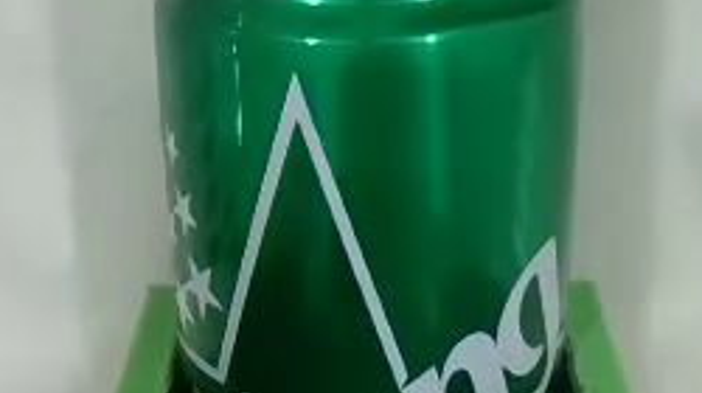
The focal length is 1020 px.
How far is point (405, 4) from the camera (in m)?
0.098
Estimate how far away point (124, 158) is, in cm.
15.7
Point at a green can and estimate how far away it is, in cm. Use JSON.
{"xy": [372, 74], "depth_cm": 9.9}
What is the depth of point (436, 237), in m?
0.102
